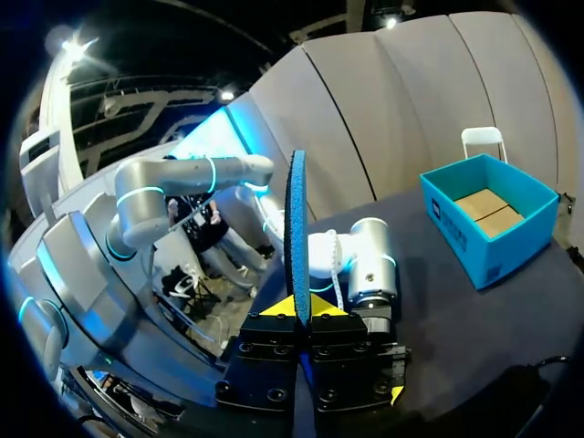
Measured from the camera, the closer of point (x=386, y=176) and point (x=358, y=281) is point (x=358, y=281).
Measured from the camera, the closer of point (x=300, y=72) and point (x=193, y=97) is point (x=300, y=72).
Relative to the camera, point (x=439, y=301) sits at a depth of 311 mm.
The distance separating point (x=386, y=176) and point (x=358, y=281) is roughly 1456 mm.
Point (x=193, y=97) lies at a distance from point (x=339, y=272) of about 5246 mm.
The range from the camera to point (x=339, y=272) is 375 mm.
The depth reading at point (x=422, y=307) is 324 mm.
